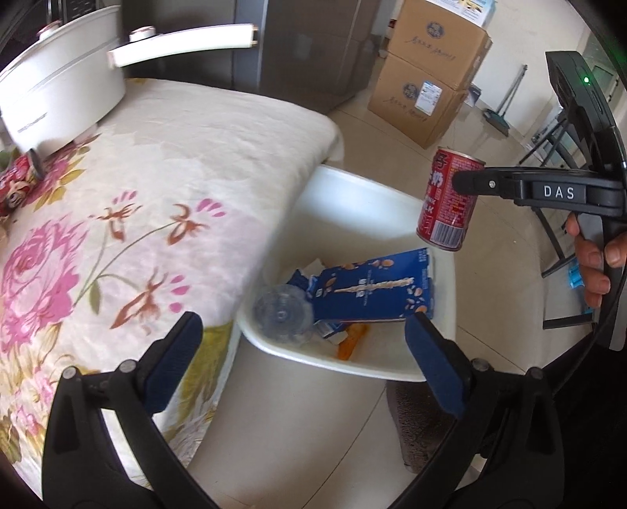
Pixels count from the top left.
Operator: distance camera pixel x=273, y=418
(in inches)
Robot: 13.9 inches
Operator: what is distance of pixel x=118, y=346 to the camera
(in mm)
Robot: 113 millimetres
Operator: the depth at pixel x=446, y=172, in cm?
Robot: 16.6 centimetres
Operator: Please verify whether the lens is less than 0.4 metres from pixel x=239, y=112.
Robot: yes
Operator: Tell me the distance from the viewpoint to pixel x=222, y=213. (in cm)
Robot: 17.5 centimetres
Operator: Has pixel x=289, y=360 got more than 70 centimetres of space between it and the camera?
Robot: no
